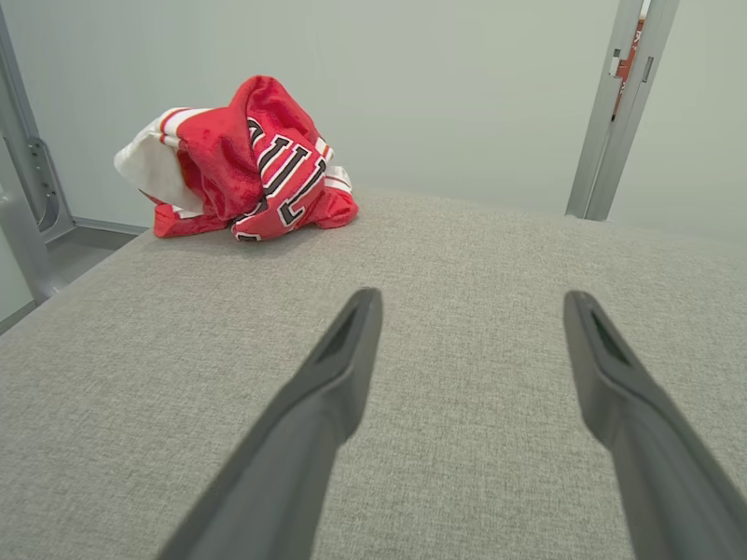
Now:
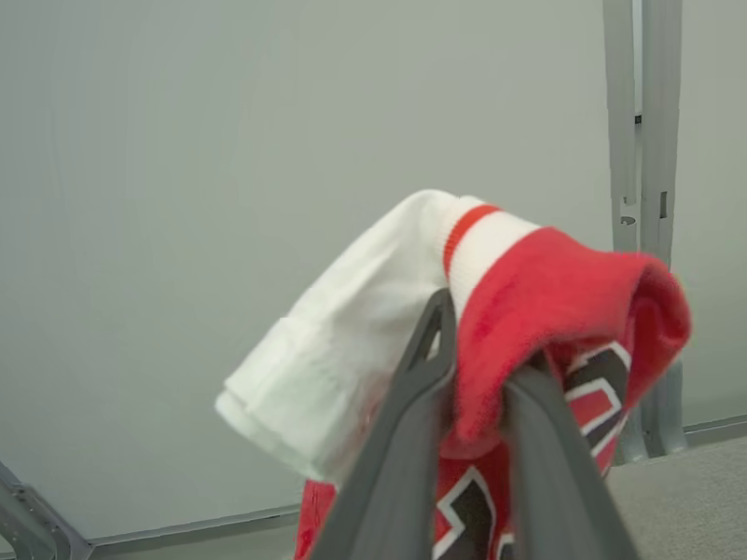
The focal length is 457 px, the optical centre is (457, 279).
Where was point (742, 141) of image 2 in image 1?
[723, 31]
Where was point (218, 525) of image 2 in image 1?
hidden
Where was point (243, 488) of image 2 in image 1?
hidden
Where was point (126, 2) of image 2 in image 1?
out of view
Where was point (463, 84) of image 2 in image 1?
out of view
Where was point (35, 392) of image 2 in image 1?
[85, 53]
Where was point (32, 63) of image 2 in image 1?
out of view
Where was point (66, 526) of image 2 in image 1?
[60, 198]
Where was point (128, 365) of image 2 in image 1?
[171, 53]
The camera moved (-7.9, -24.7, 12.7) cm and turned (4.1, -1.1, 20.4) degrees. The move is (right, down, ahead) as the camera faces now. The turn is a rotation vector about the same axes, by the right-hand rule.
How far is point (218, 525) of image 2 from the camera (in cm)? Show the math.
Match in image 1: hidden, so can't triangulate
Depth ≈ 76.2 cm
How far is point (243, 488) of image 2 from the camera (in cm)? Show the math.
Match in image 1: hidden, so can't triangulate
Depth ≈ 73.0 cm
